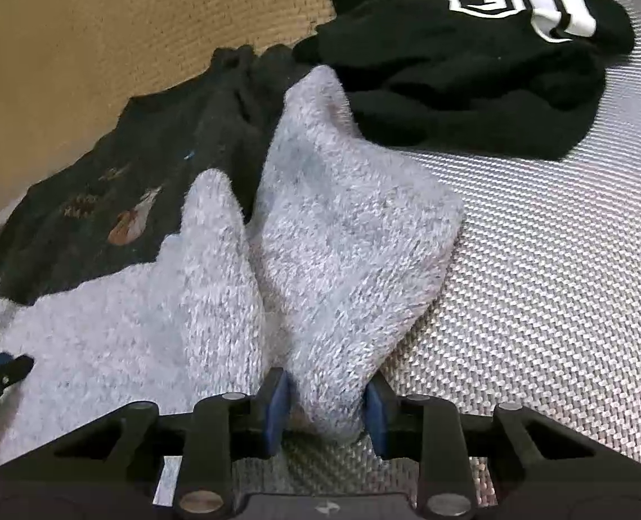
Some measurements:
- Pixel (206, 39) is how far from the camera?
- 511 mm
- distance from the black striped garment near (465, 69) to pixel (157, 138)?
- 364 mm
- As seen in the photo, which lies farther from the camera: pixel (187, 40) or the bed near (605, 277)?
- pixel (187, 40)
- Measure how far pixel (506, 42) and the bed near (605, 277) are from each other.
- 180 mm
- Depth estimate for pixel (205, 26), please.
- 501 mm
